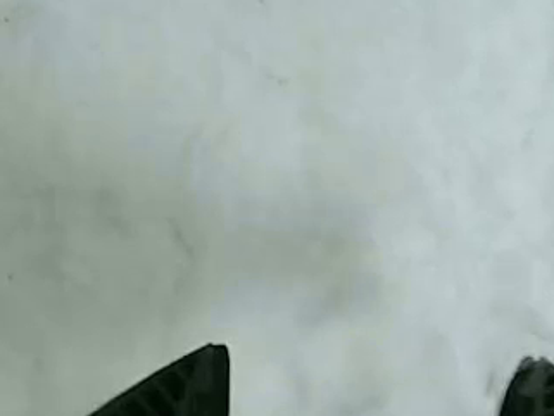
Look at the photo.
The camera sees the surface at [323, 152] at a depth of 6.2 inches.
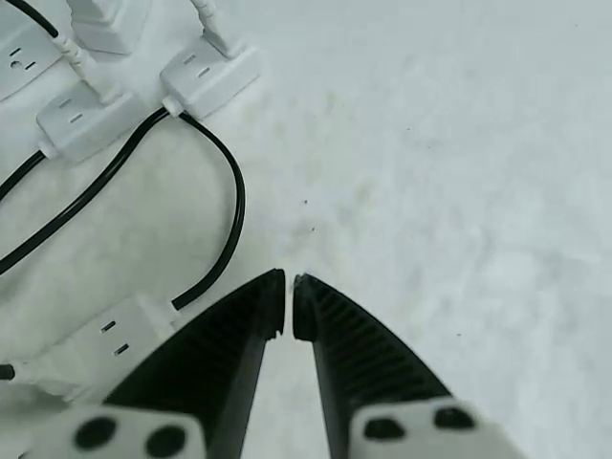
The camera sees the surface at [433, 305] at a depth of 7.7 inches.
